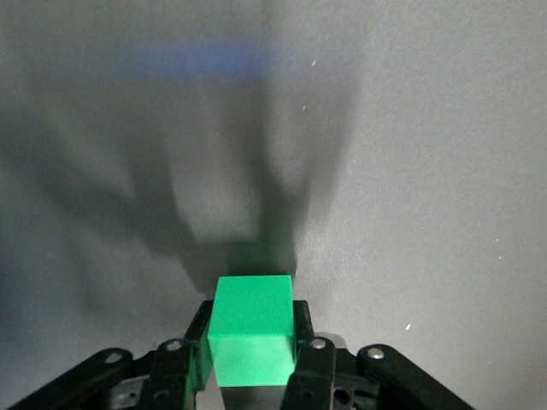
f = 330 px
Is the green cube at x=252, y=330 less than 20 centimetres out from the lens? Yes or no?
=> yes
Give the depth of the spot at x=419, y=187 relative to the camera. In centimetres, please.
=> around 14.2 centimetres
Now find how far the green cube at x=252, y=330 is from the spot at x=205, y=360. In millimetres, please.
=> around 26 millimetres
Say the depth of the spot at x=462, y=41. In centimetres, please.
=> around 11.3 centimetres
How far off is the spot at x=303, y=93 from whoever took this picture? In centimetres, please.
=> around 12.0 centimetres
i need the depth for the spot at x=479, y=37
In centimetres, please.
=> around 11.3 centimetres
